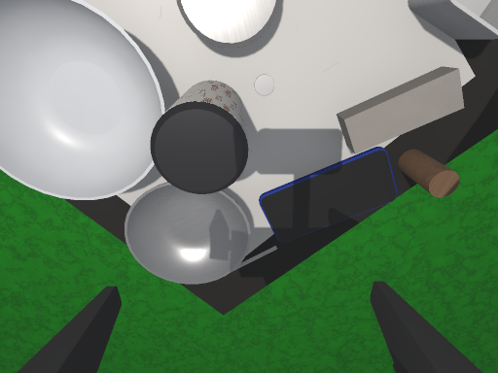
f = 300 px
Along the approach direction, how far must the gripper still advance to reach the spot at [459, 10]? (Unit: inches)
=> About 6.5 in
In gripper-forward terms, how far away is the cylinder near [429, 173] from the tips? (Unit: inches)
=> About 6.6 in
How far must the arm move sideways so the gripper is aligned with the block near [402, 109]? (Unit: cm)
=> Right by 15.2 cm
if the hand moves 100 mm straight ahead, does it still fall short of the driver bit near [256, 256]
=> Yes
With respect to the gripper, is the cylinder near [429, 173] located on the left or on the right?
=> Right
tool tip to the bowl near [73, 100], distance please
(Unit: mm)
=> About 272 mm
